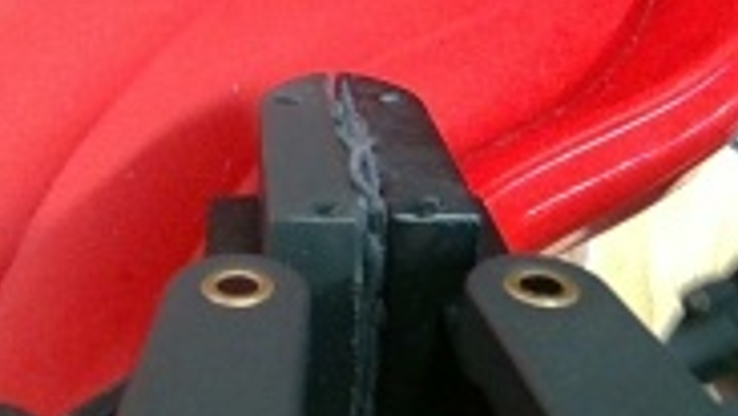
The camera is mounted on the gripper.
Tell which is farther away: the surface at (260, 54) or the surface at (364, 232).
The surface at (260, 54)
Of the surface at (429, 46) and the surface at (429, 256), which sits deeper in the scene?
The surface at (429, 46)
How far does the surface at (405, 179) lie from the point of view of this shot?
86 mm
